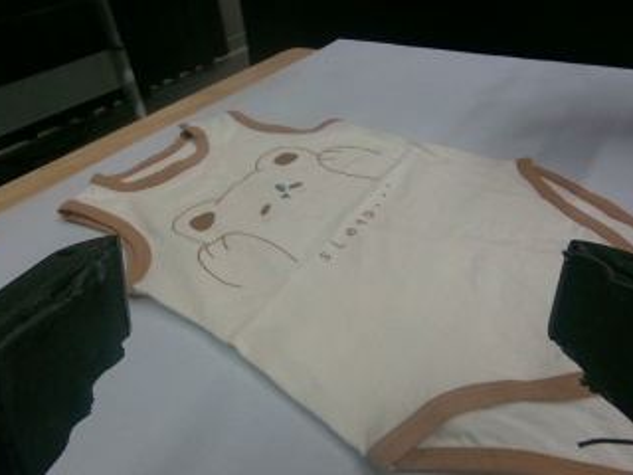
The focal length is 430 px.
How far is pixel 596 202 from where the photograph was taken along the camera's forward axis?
1.054ft

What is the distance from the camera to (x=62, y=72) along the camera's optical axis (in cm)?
163.9

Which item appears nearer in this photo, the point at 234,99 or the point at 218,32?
the point at 234,99

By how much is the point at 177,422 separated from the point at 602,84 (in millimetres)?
545

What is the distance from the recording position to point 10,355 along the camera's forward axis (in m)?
0.055

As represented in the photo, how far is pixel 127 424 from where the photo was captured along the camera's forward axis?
21.2cm

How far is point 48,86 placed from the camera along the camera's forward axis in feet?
5.304

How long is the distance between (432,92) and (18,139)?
212.8cm

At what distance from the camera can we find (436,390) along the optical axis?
215 millimetres

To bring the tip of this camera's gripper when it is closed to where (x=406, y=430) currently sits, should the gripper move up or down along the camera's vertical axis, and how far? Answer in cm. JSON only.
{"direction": "down", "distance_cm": 8.1}

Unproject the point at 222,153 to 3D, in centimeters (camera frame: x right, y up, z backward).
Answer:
(-9.5, 8.5, -43.0)

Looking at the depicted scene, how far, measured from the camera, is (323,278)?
0.281 m

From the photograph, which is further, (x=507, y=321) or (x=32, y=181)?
(x=32, y=181)

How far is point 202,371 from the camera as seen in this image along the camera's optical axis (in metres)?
0.233

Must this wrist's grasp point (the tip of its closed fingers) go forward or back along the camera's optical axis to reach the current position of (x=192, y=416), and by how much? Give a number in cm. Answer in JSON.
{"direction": "forward", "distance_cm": 9.9}

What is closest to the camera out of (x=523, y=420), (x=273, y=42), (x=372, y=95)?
(x=523, y=420)

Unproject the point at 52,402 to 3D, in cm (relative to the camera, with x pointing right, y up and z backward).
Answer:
(-3.9, -2.5, -6.2)

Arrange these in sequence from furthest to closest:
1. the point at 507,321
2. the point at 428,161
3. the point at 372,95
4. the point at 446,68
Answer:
the point at 446,68, the point at 372,95, the point at 428,161, the point at 507,321

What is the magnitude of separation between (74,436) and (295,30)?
1.219m

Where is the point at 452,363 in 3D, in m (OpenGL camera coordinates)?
(0.070, -0.066, -0.226)

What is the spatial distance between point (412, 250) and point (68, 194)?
1.045ft

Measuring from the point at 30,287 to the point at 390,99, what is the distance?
479 mm

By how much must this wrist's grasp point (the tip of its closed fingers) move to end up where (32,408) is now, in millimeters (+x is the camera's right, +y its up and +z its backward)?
(-45, -16, 56)

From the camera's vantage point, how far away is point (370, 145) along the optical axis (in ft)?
1.370

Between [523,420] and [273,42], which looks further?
[273,42]

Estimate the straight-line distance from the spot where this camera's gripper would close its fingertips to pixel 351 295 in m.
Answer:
0.157

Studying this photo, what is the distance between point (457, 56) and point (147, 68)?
75.66 inches
